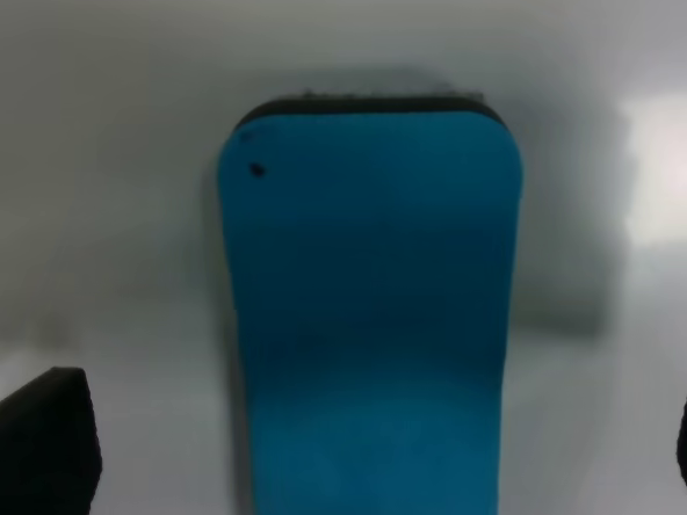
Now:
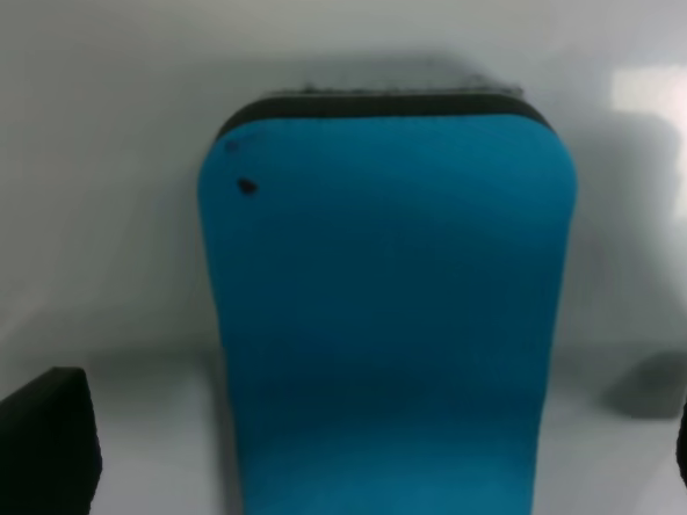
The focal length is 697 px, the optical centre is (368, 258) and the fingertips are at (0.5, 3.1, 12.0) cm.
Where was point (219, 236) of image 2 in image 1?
[236, 215]
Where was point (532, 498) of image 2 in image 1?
[499, 437]
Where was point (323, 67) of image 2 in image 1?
[321, 76]
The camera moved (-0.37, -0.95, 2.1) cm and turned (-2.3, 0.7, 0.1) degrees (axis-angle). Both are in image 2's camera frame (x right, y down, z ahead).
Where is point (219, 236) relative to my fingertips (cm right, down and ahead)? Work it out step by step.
Match in image 1: (236, 215)
Lens distortion: small
Without the rotation = (236, 215) rotated by (2.3, -0.7, -0.1) degrees = (227, 187)
Shift in y = 187 - 236 = -49 px
Pixels from centre = 187 - 258 = -71 px
Depth = (focal length * move down - pixels from centre * move ahead) / shift = (697 * (-0.95) - (-71) * 2.1) / (-49) = (-662.15 - (-149.1)) / (-49) = -513.05 / (-49) = 10.5 cm
Right of the camera = (x - centre x) * depth / focal length = (219 - 368) * 10.5 / 697 = -2.2 cm
Down from the camera = (y - centre y) * depth / focal length = (236 - 258) * 10.5 / 697 = -0.3 cm
From the fingertips = (right, down, depth) - fingertips = (-2.2, -0.3, 10.5) - (0.5, 3.1, 12.0) = (-2.7, -3.4, -1.5) cm
Between the fingers? no
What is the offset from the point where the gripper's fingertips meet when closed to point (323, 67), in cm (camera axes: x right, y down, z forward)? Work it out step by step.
Match in image 1: (321, 76)
Lens distortion: small
Without the rotation = (321, 76) rotated by (2.3, -0.7, -0.1) degrees = (312, 46)
Shift in y = 46 - 67 = -21 px
Pixels from centre = 46 - 258 = -212 px
Depth = (focal length * move down - pixels from centre * move ahead) / shift = (697 * (-0.95) - (-212) * 2.1) / (-21) = (-662.15 - (-445.2)) / (-21) = -216.95 / (-21) = 10.3 cm
Right of the camera = (x - centre x) * depth / focal length = (323 - 368) * 10.3 / 697 = -0.7 cm
Down from the camera = (y - centre y) * depth / focal length = (67 - 258) * 10.3 / 697 = -2.8 cm
From the fingertips = (right, down, depth) - fingertips = (-0.7, -2.8, 10.3) - (0.5, 3.1, 12.0) = (-1.2, -5.9, -1.7) cm
Between the fingers? no
